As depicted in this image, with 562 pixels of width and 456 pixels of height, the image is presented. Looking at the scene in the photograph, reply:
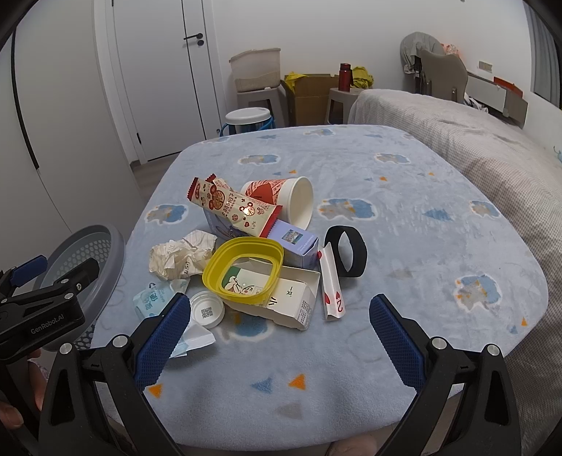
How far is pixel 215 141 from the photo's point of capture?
0.593 metres

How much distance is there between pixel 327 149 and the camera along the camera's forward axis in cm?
48.1

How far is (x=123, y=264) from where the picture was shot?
26.4cm

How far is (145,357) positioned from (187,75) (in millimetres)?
1931

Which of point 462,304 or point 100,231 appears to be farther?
point 100,231

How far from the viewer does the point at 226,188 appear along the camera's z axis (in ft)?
0.782

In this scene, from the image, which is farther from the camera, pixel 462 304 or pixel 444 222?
pixel 444 222

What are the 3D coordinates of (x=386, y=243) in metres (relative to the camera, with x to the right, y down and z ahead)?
(0.134, 0.019, 0.261)

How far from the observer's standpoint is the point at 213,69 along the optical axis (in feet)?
4.455

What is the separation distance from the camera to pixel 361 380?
14.7 cm

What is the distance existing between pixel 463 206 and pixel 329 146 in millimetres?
327

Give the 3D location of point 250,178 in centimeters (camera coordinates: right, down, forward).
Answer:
(-5.6, -9.1, 40.4)

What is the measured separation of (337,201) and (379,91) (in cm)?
85.1

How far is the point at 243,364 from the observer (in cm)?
16.8

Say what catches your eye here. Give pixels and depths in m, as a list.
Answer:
- red snack wrapper (232, 206): 0.232 m
- grey cover (462, 142): 0.408 m
- paper cup (283, 201): 0.246 m
- small cap (207, 310): 0.211 m
- white carton (291, 299): 0.187 m
- blue blanket-covered table (407, 193): 0.336 m

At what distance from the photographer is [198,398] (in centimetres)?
14.2

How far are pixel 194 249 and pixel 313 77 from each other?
4.806 feet

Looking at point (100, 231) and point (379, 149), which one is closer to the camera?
point (100, 231)
